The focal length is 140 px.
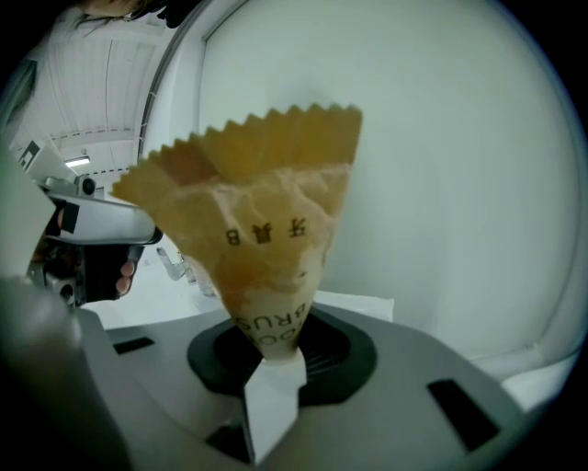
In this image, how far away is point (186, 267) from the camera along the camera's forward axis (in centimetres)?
34.9

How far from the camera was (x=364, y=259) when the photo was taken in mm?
311

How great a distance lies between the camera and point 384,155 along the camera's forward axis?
0.235 meters

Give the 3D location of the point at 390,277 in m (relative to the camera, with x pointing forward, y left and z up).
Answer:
(0.283, -0.234, -0.102)

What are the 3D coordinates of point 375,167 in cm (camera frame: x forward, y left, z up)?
(25.1, -17.5, 14.1)

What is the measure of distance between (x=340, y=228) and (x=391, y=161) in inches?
7.38

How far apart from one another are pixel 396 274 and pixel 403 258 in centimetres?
4.2

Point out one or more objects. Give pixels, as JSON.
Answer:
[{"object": "toothbrush", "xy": [262, 222]}]

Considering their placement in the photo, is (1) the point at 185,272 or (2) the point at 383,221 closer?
(2) the point at 383,221

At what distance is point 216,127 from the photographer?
1.571ft

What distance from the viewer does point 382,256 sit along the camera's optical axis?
0.286 meters

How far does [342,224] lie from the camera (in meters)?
0.320

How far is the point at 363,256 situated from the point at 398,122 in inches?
12.12

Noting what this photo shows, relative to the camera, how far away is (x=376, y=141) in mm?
234

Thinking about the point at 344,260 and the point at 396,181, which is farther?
the point at 344,260

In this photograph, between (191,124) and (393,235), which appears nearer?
(393,235)

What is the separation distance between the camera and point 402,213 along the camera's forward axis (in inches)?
9.63

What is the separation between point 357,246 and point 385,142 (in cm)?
23.9
